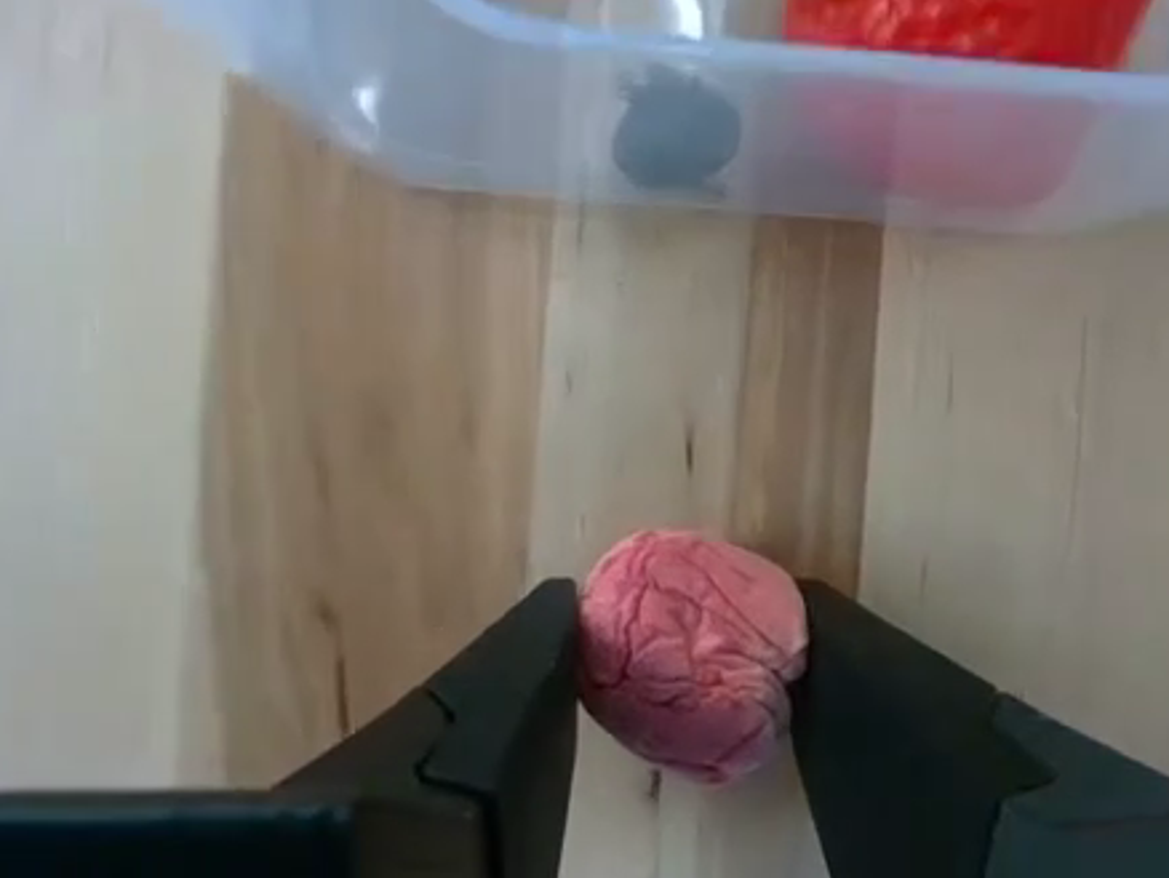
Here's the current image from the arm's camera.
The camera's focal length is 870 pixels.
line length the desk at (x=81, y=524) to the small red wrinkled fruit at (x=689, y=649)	8.0 cm.
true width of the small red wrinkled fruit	2.4 cm.
